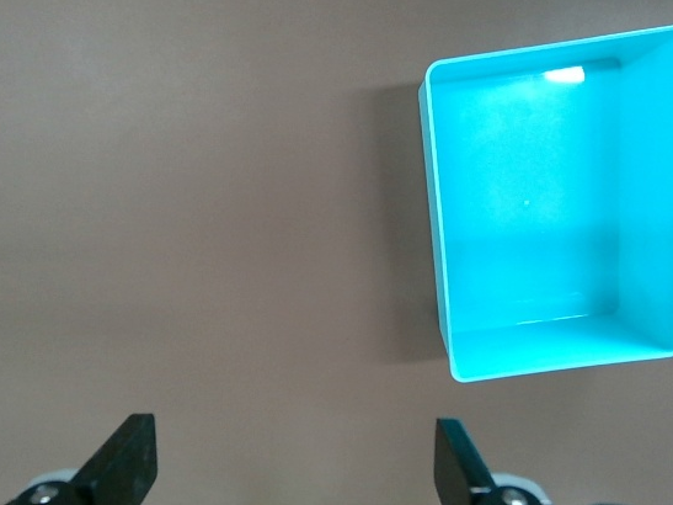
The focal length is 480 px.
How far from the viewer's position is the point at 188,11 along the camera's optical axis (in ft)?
1.654

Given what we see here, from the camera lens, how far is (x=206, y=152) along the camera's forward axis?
0.540 meters

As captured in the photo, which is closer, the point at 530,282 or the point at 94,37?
the point at 94,37

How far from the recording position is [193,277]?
22.62 inches

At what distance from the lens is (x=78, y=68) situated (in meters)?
0.517

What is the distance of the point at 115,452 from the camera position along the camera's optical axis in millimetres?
123

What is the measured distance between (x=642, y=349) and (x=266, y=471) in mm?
482

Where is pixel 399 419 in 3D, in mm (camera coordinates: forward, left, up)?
(623, -82, -219)

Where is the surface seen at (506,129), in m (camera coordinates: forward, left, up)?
(0.536, -0.191, 0.138)

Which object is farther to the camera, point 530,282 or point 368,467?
point 368,467

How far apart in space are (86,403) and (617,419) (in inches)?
27.42

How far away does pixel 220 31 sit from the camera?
1.671 feet

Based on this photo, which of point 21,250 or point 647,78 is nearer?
point 647,78

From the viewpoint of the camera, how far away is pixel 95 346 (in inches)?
23.43

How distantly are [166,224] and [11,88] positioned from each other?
224 mm

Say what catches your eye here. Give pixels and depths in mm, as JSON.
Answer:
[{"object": "box", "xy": [544, 214], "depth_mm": 560}]

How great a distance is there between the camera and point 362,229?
562mm

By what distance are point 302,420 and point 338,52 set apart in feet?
1.485
